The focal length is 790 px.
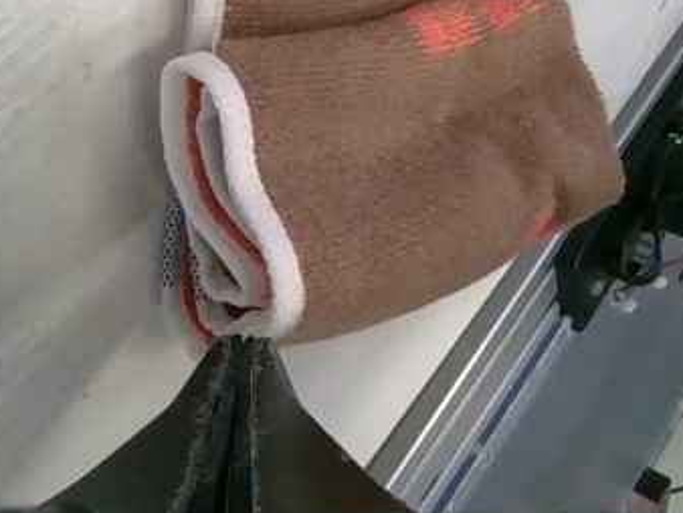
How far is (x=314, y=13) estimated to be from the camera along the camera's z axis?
165mm

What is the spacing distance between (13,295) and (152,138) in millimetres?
43

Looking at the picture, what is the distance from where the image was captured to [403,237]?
16.7 centimetres

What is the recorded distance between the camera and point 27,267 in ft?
0.49

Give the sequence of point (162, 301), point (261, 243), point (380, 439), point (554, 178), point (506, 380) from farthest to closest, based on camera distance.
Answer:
point (506, 380), point (380, 439), point (554, 178), point (162, 301), point (261, 243)

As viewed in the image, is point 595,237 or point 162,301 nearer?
point 162,301

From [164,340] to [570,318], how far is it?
0.29 meters

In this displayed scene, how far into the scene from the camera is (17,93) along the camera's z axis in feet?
0.44

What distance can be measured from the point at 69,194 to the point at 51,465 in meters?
0.06

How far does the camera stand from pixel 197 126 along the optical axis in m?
0.14

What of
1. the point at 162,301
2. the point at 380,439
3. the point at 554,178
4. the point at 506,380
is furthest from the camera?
the point at 506,380

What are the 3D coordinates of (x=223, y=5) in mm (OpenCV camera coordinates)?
(-23, -49, 151)

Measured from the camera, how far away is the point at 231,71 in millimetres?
140

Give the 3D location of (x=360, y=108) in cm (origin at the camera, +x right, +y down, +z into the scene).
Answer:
(0.4, -3.1, 16.5)

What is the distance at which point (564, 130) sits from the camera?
21.9 cm

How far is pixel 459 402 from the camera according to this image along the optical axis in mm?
357

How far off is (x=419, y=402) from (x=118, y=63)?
0.722ft

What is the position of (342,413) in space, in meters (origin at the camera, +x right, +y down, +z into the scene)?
(0.000, 0.054, 0.277)

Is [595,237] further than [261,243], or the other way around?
[595,237]

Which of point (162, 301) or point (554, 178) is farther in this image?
point (554, 178)

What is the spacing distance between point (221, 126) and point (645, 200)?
1.117 feet

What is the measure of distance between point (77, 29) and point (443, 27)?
0.278ft

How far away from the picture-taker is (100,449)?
0.18 meters
